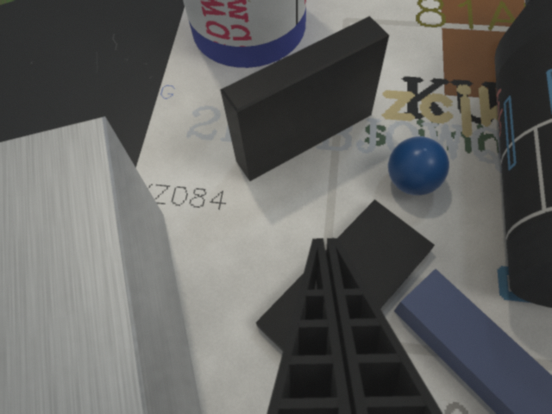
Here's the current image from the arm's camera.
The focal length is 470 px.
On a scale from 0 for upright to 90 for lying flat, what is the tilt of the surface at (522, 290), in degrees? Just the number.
0
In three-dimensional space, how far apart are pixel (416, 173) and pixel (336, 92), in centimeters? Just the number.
4.7
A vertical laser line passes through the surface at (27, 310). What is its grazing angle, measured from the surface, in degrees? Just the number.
90
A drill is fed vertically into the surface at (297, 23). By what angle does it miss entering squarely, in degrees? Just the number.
89
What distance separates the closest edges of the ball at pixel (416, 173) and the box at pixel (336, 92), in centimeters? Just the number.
2.6
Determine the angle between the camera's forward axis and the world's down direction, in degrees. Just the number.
27
